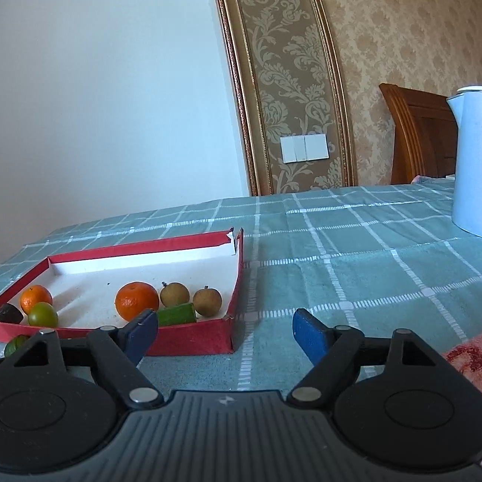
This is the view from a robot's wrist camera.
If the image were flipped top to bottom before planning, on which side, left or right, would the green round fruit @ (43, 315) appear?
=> left
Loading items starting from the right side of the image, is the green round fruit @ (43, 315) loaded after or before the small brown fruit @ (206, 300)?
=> after
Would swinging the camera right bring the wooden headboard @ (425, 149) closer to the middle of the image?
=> yes
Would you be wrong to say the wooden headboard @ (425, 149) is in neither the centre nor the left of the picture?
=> no
